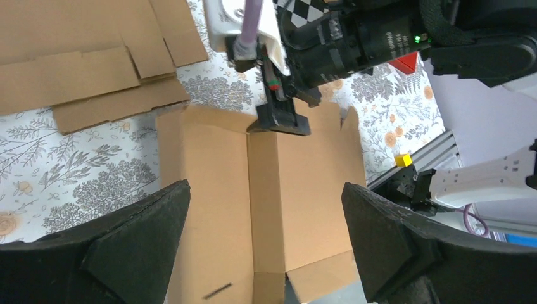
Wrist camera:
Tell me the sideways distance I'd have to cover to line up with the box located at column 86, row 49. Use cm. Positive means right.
-26.3
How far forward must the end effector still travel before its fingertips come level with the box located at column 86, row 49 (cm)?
28.4
